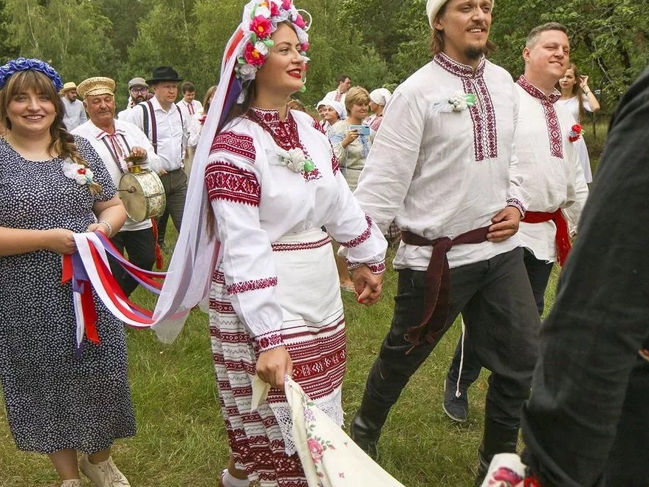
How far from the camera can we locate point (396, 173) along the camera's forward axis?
3172 millimetres

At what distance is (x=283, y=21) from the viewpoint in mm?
2623

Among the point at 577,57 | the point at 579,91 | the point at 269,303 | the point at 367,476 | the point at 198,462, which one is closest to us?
the point at 367,476

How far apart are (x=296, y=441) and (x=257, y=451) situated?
2.22ft

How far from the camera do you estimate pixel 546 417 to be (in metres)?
1.16

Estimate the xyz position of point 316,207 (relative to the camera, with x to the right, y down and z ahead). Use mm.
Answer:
(-31, -139, 2669)

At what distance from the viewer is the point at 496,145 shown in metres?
3.20

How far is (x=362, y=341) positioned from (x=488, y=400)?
2183 millimetres

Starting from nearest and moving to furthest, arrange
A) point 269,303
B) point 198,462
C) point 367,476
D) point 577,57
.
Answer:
point 367,476, point 269,303, point 198,462, point 577,57

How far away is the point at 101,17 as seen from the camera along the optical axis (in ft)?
143

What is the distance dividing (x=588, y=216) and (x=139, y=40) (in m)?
35.6

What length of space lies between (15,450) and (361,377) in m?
2.15

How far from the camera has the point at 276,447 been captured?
2.68 meters

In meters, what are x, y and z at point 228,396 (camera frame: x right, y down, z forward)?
(-0.38, 0.61, 2.79)

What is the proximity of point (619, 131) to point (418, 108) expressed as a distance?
205 cm

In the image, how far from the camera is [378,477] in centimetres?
197

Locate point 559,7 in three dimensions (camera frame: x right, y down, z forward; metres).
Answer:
(3.85, -3.87, 11.40)

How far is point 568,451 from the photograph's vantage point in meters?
1.15

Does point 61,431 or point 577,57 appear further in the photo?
point 577,57

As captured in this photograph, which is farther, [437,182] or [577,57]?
[577,57]

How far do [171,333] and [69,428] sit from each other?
64 centimetres

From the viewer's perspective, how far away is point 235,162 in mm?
2472

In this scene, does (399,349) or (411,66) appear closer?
(399,349)
